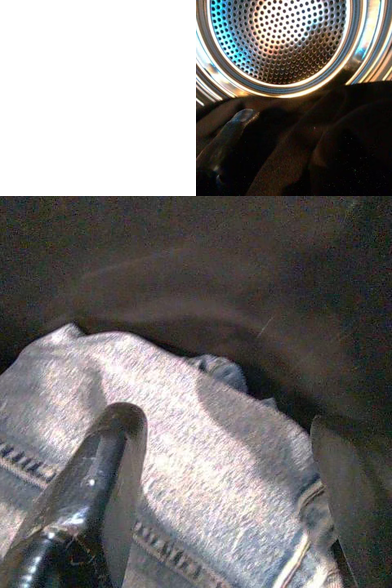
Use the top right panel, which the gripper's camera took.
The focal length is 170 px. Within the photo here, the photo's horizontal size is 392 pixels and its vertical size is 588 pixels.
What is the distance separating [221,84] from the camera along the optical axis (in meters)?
0.426

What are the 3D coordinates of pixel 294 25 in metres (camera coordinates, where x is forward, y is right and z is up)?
(0.390, 0.001, 0.174)

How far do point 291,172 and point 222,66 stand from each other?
1.388ft

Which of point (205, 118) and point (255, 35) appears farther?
point (255, 35)

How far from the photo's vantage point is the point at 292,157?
71 mm

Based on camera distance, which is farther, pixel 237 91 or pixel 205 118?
pixel 237 91

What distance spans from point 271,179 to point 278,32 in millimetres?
388

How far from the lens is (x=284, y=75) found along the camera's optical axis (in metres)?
0.434

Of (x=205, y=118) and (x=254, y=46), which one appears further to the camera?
(x=254, y=46)

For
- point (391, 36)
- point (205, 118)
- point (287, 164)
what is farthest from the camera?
point (391, 36)

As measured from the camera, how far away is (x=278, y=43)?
16.13 inches

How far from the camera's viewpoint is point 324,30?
15.18 inches

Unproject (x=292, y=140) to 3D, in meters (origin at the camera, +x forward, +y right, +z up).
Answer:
(0.079, -0.001, -0.020)

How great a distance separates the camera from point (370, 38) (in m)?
0.359

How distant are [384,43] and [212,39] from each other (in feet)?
1.317

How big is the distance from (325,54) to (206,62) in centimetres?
30.3

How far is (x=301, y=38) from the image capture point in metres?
0.398

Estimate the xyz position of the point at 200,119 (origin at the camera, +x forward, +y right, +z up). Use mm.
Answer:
(107, -62, -14)

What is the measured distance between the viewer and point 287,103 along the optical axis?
0.111 meters

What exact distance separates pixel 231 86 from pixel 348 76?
0.298 m

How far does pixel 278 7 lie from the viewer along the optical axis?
383 mm

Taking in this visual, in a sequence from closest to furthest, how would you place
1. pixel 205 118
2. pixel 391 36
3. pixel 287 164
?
pixel 287 164 < pixel 205 118 < pixel 391 36

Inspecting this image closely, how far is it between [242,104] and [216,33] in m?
0.372
